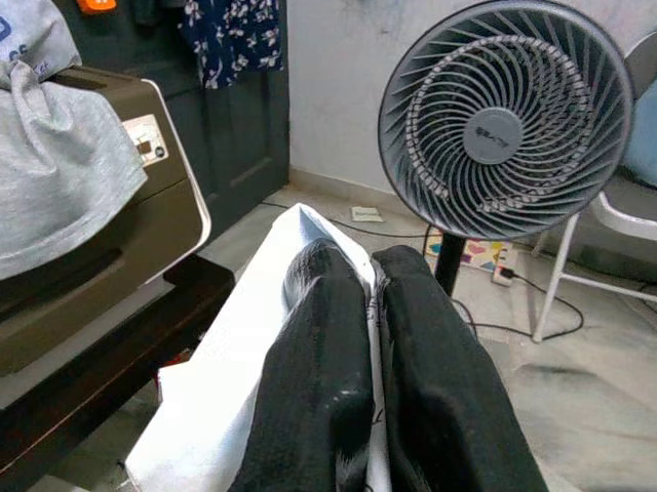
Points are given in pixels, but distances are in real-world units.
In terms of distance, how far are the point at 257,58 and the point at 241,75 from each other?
8.3 cm

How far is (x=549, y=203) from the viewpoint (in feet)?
1.53

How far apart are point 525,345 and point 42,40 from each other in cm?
111.1

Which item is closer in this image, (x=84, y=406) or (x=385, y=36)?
(x=84, y=406)

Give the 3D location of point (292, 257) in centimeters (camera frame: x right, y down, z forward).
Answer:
(-0.9, 0.4, 10.2)

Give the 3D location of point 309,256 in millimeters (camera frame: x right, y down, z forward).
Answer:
(-4, 3, 93)

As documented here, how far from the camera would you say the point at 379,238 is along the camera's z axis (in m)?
1.39

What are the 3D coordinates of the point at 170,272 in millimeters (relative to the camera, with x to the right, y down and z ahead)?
(-230, 44, 612)

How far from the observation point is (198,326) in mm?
586

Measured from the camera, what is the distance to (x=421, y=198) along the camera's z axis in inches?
20.38

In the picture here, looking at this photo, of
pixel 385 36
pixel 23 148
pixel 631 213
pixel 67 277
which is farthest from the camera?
pixel 385 36

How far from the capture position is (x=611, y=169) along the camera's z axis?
431mm

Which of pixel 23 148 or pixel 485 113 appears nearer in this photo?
pixel 23 148

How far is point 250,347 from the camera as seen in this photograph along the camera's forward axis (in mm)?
93

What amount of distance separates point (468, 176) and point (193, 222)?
33.4 cm

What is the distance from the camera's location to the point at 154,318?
54.5 cm

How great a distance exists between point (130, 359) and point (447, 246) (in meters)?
0.47

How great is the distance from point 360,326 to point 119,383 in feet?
1.67

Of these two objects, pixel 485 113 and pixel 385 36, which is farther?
pixel 385 36

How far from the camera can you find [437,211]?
1.693ft

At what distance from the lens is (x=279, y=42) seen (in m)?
1.22

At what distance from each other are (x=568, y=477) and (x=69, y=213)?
0.95m

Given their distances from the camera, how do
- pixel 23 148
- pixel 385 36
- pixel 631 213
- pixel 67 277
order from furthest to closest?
pixel 385 36 > pixel 631 213 > pixel 67 277 > pixel 23 148
